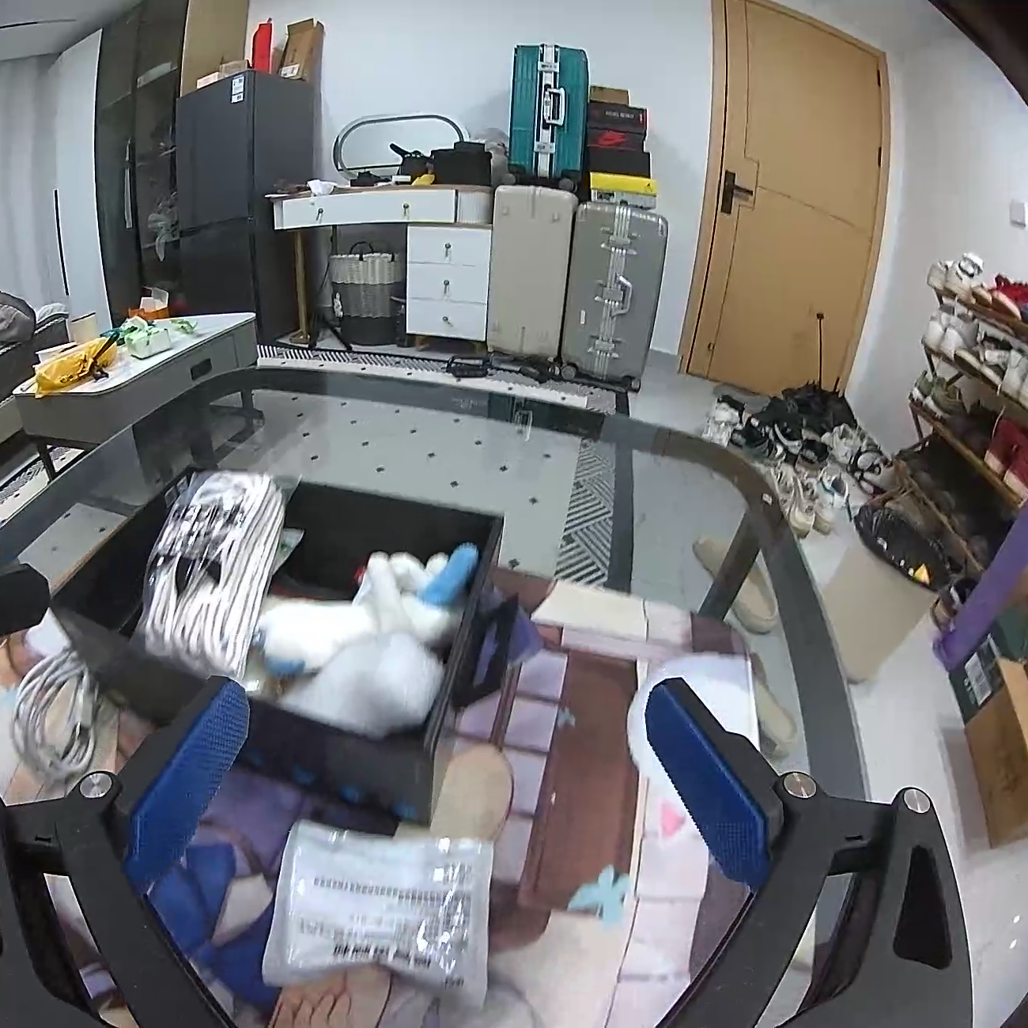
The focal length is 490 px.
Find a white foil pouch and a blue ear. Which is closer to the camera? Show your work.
White foil pouch: at (400, 905), depth ≈ 14.3 cm
Blue ear: at (448, 587), depth ≈ 20.1 cm
Comparison: 14.3 < 20.1
Closer to the camera: white foil pouch
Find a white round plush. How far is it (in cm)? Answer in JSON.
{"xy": [721, 683], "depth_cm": 23.2}
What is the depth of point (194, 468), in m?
0.241
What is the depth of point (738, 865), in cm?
5.8
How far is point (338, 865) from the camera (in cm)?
15.4
